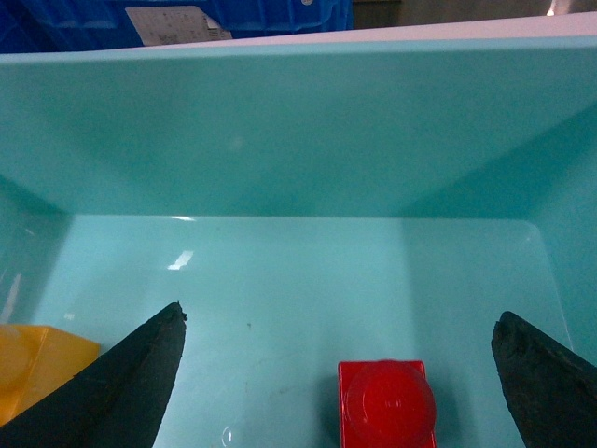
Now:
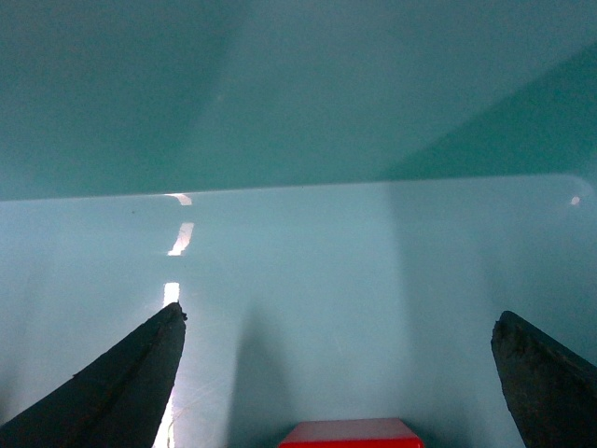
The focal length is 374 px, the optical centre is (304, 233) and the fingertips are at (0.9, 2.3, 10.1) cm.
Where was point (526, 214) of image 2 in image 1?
[495, 246]
